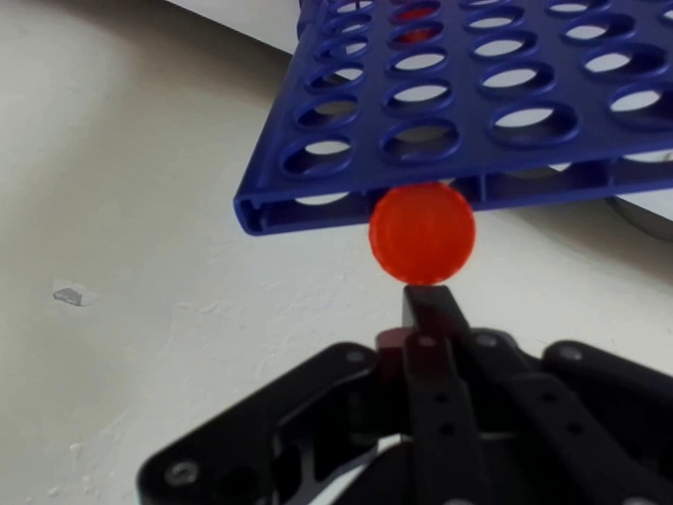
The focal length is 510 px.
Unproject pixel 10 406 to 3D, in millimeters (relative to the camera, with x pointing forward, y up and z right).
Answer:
(209, -62, -132)

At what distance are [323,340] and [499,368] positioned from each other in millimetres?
188

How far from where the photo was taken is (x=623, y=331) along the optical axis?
1.454 feet

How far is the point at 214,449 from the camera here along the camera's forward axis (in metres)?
0.090

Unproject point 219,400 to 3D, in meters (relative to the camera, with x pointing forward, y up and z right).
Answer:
(0.246, -0.071, -0.056)

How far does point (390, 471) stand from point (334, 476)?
0.030m

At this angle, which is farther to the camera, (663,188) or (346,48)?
(346,48)

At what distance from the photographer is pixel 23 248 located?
0.256 m

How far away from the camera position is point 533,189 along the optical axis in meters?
0.152

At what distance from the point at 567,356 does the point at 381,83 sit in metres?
0.131

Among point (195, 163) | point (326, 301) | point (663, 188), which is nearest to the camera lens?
point (663, 188)

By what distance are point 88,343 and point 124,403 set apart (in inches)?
1.36

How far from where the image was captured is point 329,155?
0.576 ft

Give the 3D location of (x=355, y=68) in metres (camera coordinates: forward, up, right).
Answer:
(0.223, 0.080, 0.008)

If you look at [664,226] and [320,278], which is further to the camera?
[664,226]

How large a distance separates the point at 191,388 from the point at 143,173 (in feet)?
0.480

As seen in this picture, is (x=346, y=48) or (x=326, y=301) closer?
(x=346, y=48)

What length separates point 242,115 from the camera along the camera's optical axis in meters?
0.401

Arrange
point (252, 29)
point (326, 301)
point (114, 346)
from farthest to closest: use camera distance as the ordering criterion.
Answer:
point (252, 29), point (326, 301), point (114, 346)

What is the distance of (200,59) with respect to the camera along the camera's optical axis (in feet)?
1.402

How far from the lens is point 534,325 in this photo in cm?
39.9

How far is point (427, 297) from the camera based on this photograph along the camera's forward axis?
0.509 ft

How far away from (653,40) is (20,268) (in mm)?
284
